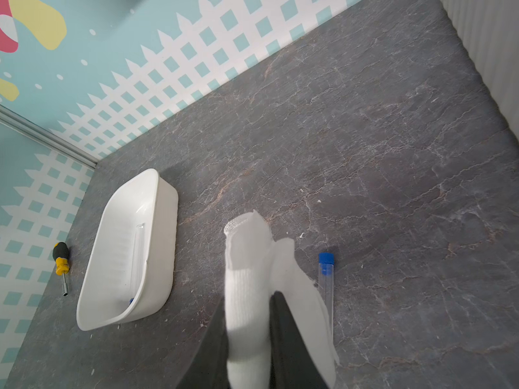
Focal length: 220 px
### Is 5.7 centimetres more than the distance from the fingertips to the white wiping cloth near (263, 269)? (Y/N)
Y.

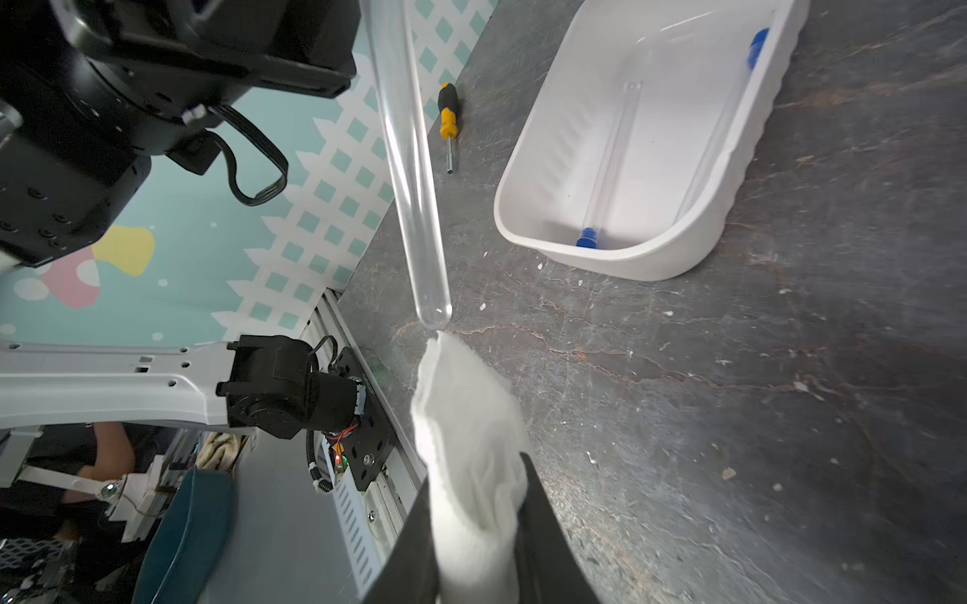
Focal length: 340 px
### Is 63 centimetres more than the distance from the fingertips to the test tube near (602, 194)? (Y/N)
Y.

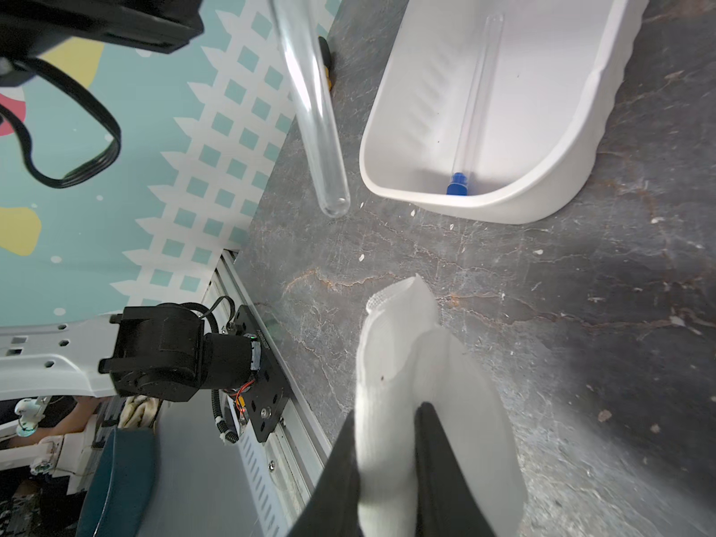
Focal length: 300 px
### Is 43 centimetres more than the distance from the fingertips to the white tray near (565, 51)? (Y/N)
Y.

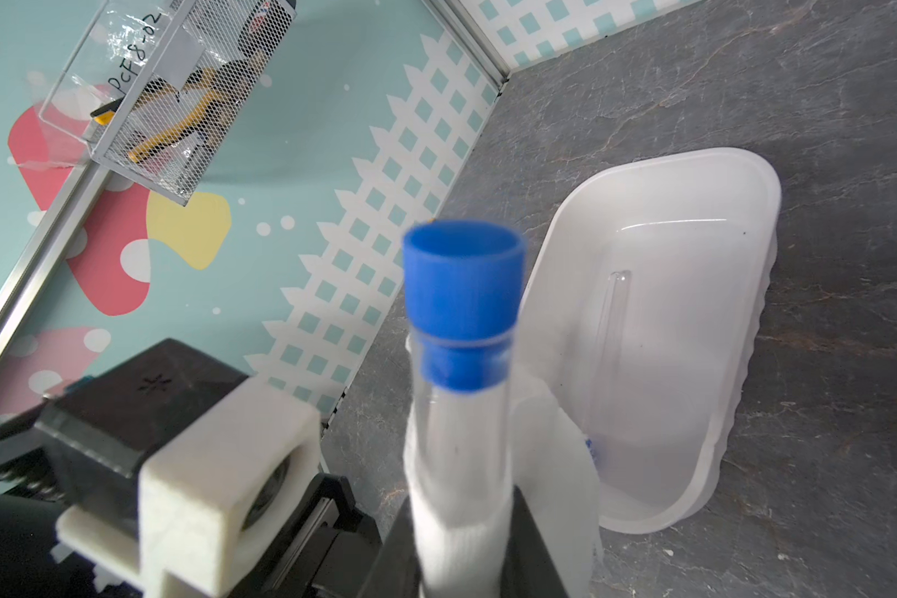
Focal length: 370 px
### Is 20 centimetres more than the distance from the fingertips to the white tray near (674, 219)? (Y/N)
N.

